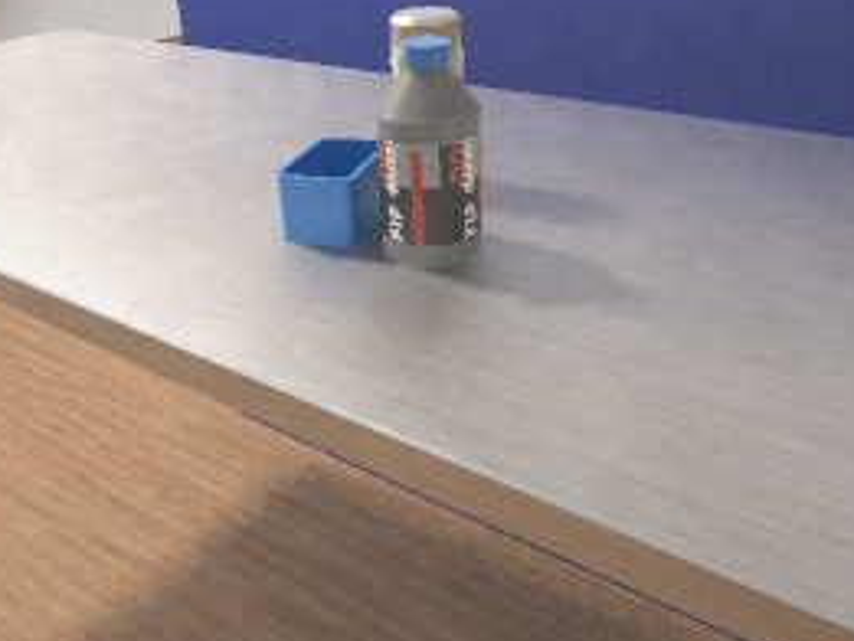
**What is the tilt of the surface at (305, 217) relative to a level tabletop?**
Roughly 90 deg.

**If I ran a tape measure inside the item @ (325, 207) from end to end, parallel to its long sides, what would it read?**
Roughly 8 cm.

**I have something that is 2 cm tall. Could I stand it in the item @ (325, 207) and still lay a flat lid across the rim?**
Yep.

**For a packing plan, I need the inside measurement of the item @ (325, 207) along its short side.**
Roughly 5 cm.

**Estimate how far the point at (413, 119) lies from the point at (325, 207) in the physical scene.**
Roughly 10 cm.

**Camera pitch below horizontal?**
Roughly 30 deg.

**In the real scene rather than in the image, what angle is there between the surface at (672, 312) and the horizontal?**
Roughly 0 deg.

